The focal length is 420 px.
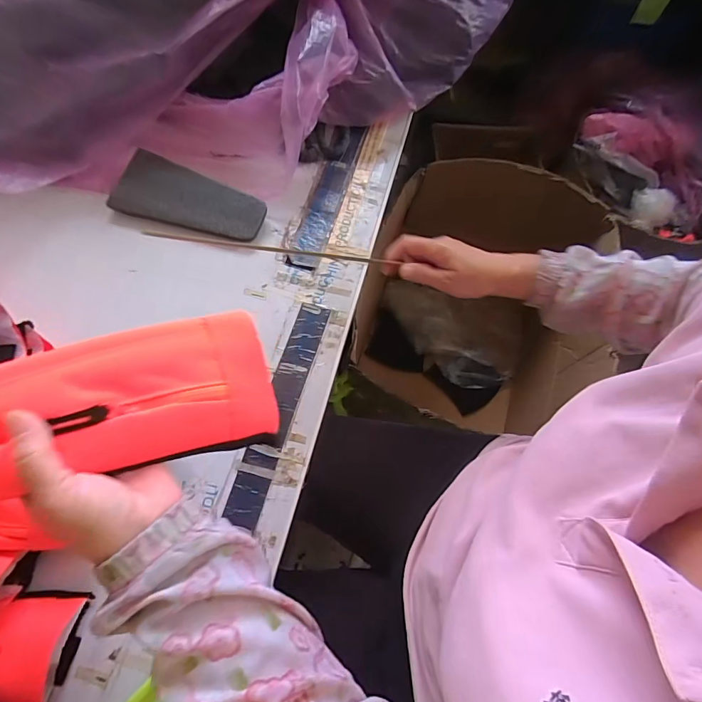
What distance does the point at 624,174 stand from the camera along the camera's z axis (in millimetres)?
1103

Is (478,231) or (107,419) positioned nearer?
(107,419)

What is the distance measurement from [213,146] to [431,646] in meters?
0.67

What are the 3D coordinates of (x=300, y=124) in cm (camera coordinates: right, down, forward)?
(-6.5, -29.3, 54.0)

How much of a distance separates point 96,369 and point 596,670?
1.078 ft

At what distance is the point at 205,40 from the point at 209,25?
1.03 inches

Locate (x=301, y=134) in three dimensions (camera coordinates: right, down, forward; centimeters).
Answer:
(-6.5, -28.4, 54.8)

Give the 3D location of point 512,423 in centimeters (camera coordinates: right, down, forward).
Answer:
(46.5, 20.9, 120.0)

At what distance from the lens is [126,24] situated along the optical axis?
56.8cm

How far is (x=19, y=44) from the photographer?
1.685 ft

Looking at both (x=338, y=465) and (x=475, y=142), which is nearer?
(x=338, y=465)

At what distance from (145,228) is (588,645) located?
0.62 metres

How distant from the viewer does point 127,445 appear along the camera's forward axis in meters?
0.28

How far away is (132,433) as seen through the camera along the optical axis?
28.4 centimetres

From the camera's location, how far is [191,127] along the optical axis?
0.60 m

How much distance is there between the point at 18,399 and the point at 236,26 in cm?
57.9

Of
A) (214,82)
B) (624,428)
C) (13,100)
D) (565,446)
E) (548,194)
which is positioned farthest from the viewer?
(548,194)

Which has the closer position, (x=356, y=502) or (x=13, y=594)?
(x=13, y=594)

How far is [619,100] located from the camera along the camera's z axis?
1.11m

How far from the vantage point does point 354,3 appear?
0.57 metres

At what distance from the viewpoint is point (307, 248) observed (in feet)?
1.89

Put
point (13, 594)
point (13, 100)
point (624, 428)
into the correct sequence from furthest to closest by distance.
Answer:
point (13, 100), point (13, 594), point (624, 428)

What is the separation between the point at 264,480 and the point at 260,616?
0.20 meters
